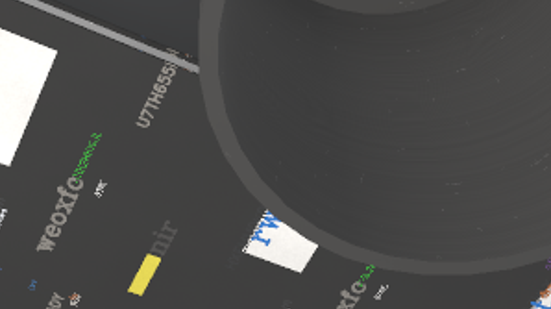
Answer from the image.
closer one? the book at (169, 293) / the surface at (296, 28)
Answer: The surface at (296, 28).
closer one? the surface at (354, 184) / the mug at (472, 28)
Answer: The surface at (354, 184).
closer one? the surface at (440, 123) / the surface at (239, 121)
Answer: The surface at (239, 121).
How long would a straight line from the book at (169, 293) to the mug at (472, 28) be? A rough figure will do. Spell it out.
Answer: Twelve centimetres.
